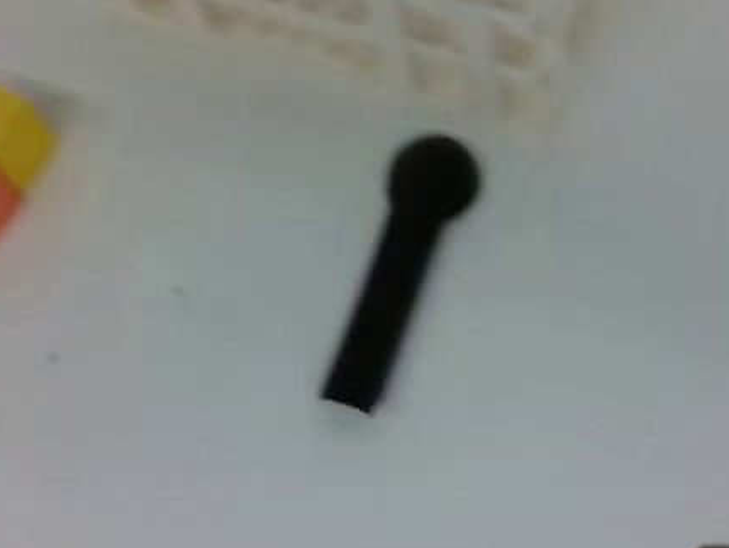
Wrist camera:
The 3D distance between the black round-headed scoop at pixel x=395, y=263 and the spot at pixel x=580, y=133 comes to 10.1 centimetres.
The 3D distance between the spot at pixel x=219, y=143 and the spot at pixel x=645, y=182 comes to 18.5 centimetres.
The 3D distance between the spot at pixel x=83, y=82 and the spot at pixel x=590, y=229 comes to 24.5 centimetres.
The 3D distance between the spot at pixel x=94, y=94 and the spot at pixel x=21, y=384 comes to 14.6 centimetres.
